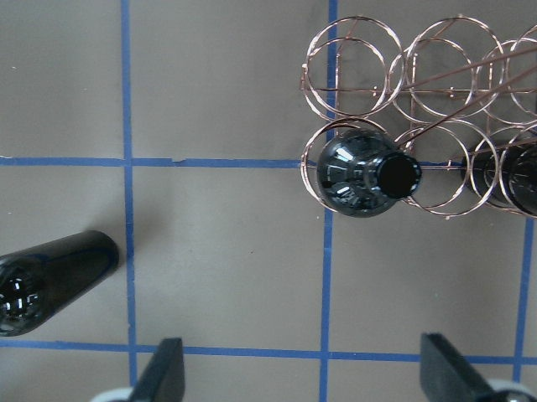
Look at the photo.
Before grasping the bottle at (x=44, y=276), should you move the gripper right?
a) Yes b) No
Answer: b
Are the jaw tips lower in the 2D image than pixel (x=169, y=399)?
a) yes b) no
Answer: b
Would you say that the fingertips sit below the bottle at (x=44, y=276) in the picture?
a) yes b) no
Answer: a
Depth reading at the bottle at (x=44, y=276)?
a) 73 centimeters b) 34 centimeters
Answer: b
